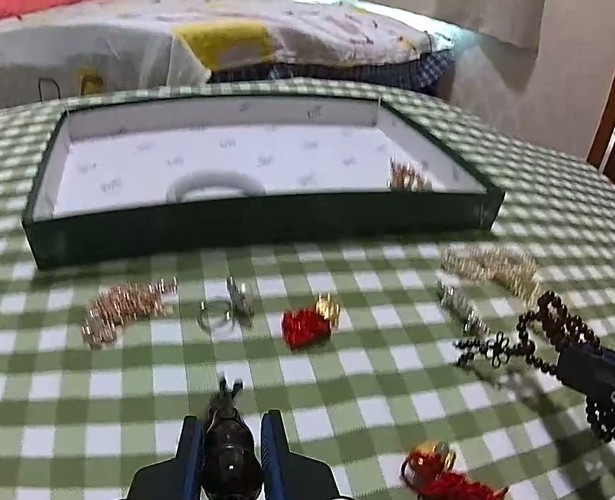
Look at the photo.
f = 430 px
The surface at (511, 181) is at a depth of 17.3 inches.
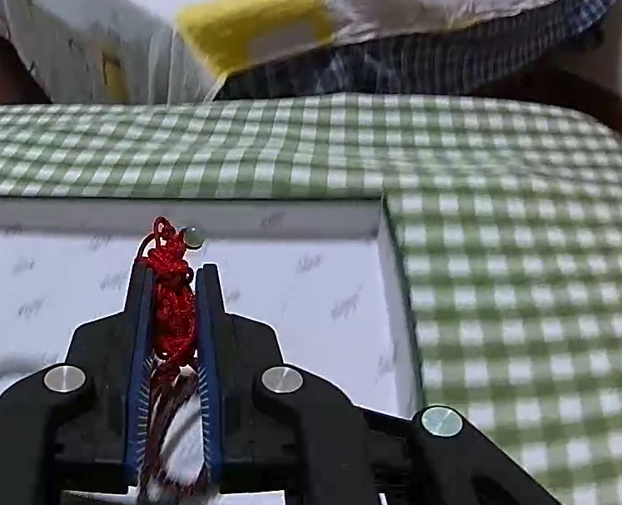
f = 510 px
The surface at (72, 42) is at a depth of 32.3 inches.
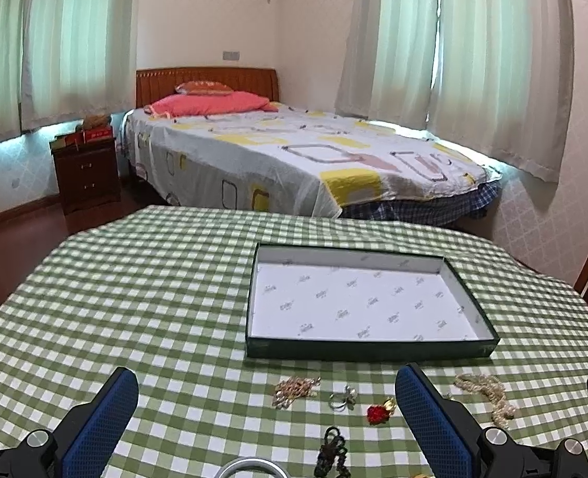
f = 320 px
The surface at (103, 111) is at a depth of 77.2 inches.
